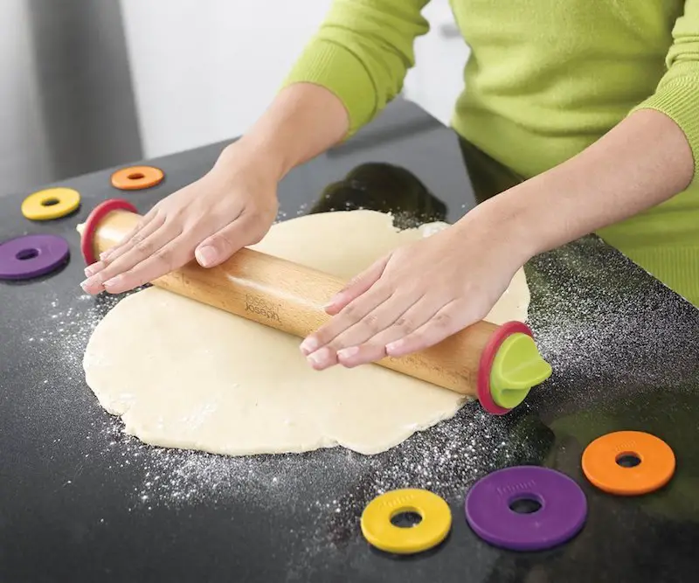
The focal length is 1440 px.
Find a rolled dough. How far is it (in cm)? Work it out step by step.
Location: (266, 364)
Endpoints: (91, 385), (524, 319)
Apparent size = sqrt((524 - 91)^2 + (385 - 319)^2) = 438 px
Actual size: about 29.1 cm
Depth = focal length * actual size / apparent size = 1440 * 29.1 / 438 = 95.7 cm
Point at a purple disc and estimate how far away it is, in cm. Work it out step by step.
Location: (525, 524)
Endpoints: (466, 508), (586, 509)
Apparent size = sqrt((586 - 466)^2 + (509 - 508)^2) = 120 px
Actual size: about 6.8 cm
Depth = focal length * actual size / apparent size = 1440 * 6.8 / 120 = 81.6 cm
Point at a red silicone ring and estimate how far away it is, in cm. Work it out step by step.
Location: (489, 361)
Endpoints: (483, 407), (508, 322)
Apparent size = sqrt((508 - 483)^2 + (407 - 322)^2) = 89 px
Actual size: about 5.5 cm
Depth = focal length * actual size / apparent size = 1440 * 5.5 / 89 = 89.0 cm
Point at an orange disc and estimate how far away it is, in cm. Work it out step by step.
Location: (628, 462)
Endpoints: (583, 461), (674, 464)
Apparent size = sqrt((674 - 583)^2 + (464 - 461)^2) = 91 px
Actual size: about 5.3 cm
Depth = focal length * actual size / apparent size = 1440 * 5.3 / 91 = 83.9 cm
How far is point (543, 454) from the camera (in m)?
0.863
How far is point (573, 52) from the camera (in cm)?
108.9
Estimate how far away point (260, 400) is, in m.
0.934
